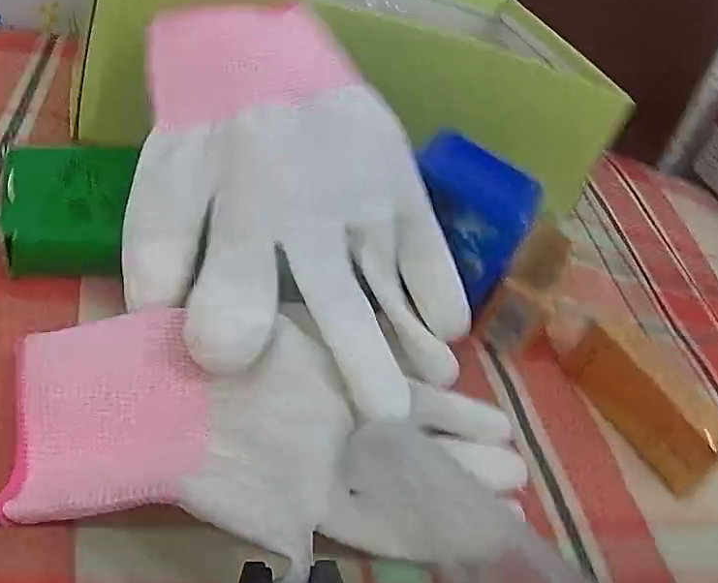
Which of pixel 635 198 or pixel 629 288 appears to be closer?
pixel 629 288

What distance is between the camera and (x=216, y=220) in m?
0.22

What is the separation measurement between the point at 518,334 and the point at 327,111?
0.12 m

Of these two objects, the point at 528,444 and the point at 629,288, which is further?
the point at 629,288

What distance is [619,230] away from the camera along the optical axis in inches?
17.73

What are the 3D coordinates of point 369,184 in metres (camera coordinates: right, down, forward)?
(0.004, -0.036, 0.238)

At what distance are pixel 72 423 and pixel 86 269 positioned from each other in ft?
0.26

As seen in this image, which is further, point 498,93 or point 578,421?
point 498,93

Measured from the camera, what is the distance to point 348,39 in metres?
0.30

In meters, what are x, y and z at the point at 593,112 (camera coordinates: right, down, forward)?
(0.126, -0.098, 0.366)

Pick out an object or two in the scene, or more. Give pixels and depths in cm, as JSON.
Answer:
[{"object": "open green box", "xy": [367, 48], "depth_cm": 31.0}, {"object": "small green box", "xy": [67, 208], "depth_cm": 23.9}]

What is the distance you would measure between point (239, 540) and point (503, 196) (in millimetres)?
167

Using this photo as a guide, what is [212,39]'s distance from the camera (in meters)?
0.26

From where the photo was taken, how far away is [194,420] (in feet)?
0.60

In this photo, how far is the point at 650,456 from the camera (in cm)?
27.8

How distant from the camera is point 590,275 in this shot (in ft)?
1.27

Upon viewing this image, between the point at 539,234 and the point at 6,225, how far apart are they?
0.750 ft

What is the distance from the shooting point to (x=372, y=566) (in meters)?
0.18
